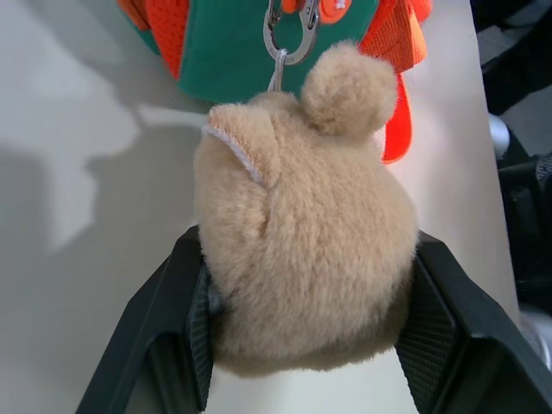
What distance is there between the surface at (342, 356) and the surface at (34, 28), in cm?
Approximately 18.9 centimeters.
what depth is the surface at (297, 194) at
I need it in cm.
About 6.7 centimeters from the camera.
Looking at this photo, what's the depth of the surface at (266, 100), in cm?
It's 7.8 centimeters away.
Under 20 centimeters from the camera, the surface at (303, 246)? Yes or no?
Yes
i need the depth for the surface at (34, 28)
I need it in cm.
15.4 centimeters from the camera.
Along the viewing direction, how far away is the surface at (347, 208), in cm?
6.8 centimeters or so.
